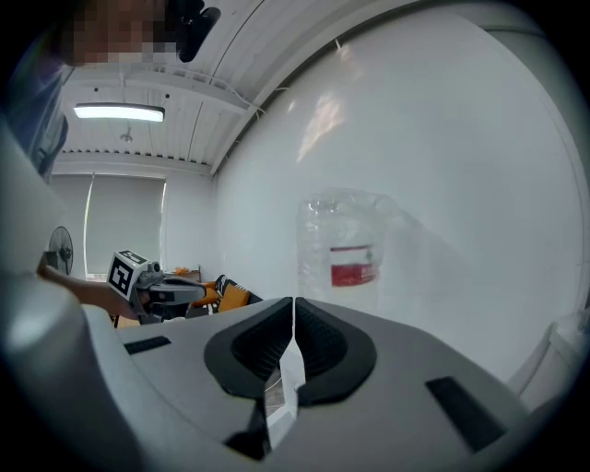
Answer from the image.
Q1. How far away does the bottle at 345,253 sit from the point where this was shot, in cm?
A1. 33.0 cm

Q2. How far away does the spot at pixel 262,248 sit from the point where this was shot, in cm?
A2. 119.6 cm

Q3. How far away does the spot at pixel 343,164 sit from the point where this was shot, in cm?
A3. 64.4 cm

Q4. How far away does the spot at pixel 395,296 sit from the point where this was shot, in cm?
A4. 46.1 cm

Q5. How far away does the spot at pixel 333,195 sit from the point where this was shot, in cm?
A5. 36.9 cm

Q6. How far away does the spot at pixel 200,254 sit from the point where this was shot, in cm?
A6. 230.0 cm

